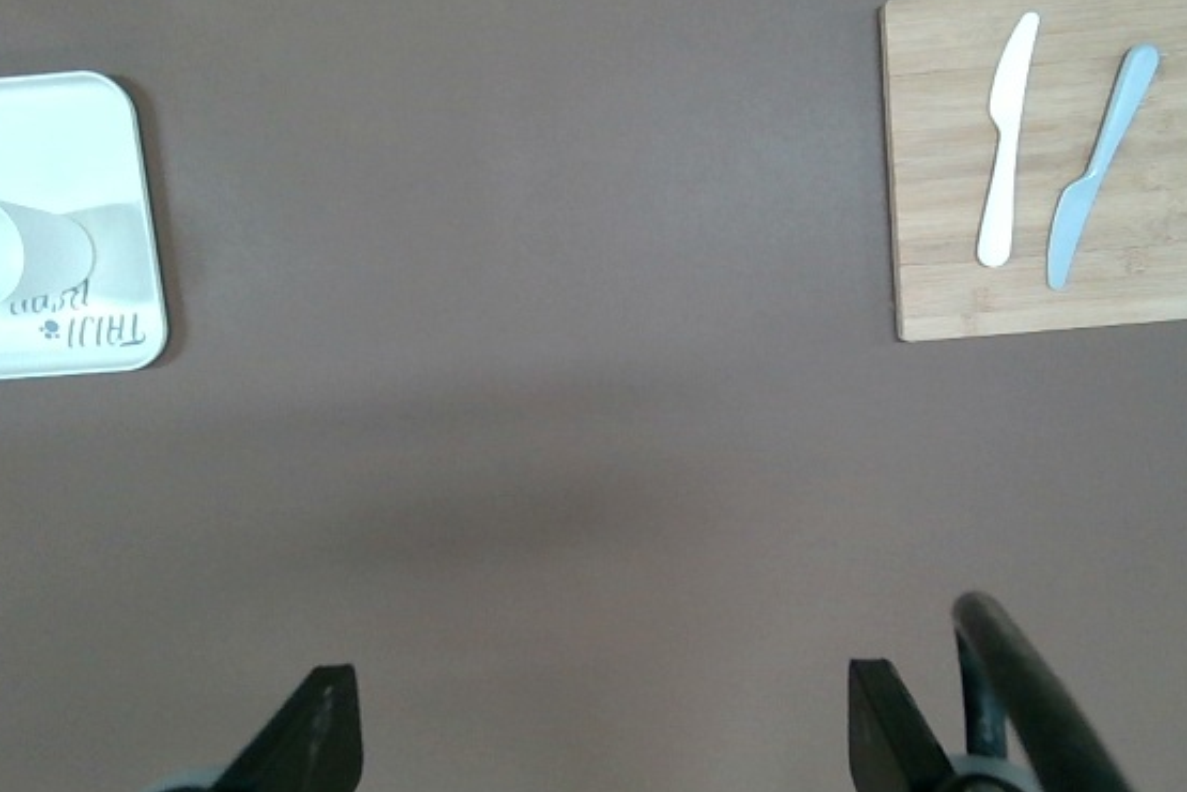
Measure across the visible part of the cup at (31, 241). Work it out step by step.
Actual size ≈ 6.2 cm
Opposite edges: (31, 208), (31, 296)
Apparent size = 296 - 208 = 88 px
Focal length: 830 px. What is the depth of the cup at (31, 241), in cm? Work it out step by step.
Depth = focal length · actual size / apparent size = 830 · 6.2 / 88 = 58.5 cm
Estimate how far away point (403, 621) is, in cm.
65.3
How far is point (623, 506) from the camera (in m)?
0.634
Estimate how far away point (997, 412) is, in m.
0.613
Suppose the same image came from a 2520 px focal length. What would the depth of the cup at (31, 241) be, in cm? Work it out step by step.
Depth = focal length · actual size / apparent size = 2520 · 6.2 / 88 = 177.5 cm
